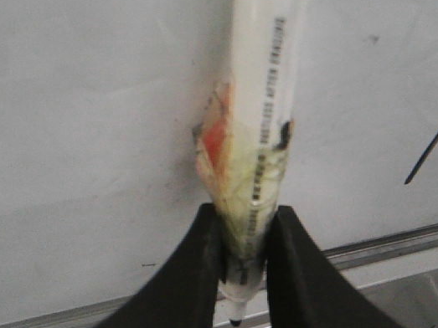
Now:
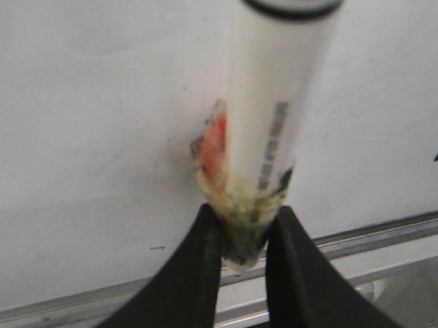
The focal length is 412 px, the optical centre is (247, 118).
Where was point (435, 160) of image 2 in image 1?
[405, 183]
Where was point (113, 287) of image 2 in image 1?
[106, 303]
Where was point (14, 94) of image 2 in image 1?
[27, 126]
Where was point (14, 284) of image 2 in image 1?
[14, 299]
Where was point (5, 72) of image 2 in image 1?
[21, 108]
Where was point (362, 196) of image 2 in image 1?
[340, 216]
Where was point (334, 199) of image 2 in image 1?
[314, 219]
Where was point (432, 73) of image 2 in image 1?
[395, 106]
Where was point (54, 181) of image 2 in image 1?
[57, 202]
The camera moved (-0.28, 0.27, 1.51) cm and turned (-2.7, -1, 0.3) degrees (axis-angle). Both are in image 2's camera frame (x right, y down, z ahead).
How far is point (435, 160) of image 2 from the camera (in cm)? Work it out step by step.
Same point in image 1: (405, 183)
Lens distortion: small
Corrected for the turn = (405, 183) rotated by (2.7, 1, -0.3) degrees = (413, 163)
Parallax in x = 413 − 435 = -22 px
Pixels from centre = 413 − 247 = 166 px
Depth = (focal length × move right − pixels from centre × move ahead) / parallax = (412 × (-0.28) − 166 × 1.51) / (-22) = (-115.36 − 250.66) / (-22) = -366.02 / (-22) = 16.6 cm
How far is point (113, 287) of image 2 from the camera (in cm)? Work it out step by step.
Same point in image 1: (106, 303)
Lens distortion: small
Corrected for the turn = (106, 303) rotated by (2.7, 1, -0.3) degrees = (118, 280)
Parallax in y = 280 − 287 = -7 px, too small to triangulate
Depth by eye ≈ 18.0 cm
